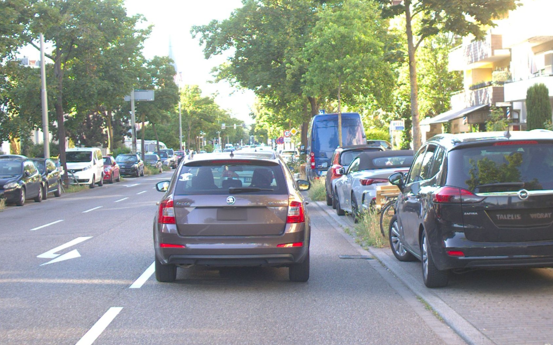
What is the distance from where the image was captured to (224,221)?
11.4 meters

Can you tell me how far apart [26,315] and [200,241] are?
2026 millimetres

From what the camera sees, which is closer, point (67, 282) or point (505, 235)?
point (505, 235)

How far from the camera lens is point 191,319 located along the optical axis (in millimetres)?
9864

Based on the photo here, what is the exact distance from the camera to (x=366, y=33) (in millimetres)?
33116

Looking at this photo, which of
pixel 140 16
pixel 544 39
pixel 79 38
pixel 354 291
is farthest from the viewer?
pixel 140 16

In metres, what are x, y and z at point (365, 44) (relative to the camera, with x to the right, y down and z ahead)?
(2.65, -3.78, 33.33)

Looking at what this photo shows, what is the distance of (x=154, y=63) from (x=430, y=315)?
55744 millimetres

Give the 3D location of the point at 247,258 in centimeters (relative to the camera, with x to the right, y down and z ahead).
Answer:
(-29, 86, 1139)

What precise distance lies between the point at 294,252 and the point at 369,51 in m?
23.7

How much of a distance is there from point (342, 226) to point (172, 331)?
13072mm

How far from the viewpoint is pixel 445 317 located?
10.2 m

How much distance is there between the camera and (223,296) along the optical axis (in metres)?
11.6

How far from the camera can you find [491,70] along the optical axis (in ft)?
217

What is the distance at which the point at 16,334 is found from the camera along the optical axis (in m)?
9.04

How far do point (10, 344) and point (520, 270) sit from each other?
547 centimetres

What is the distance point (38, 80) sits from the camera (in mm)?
44447

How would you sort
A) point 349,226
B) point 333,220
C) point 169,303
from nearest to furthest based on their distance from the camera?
point 169,303, point 349,226, point 333,220

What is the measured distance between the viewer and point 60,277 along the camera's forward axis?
13.2 m

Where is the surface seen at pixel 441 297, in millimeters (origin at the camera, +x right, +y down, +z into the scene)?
(1666, 1253, 11388)

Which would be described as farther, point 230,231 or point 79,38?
point 79,38

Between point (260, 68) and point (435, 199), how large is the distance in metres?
42.1

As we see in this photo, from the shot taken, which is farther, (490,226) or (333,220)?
(333,220)
